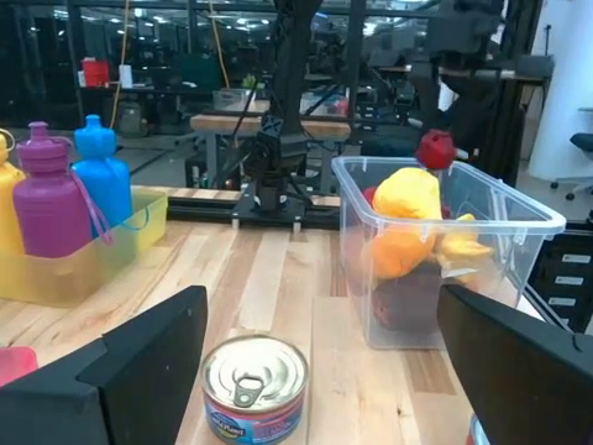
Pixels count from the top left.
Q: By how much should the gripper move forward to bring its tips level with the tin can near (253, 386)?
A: 6.0 inches
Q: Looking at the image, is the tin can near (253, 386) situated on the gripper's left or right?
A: left
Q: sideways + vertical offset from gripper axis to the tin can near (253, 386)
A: left: 1.6 inches; down: 6.6 inches
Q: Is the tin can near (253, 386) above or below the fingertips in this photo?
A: below
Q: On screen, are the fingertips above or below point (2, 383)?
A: above
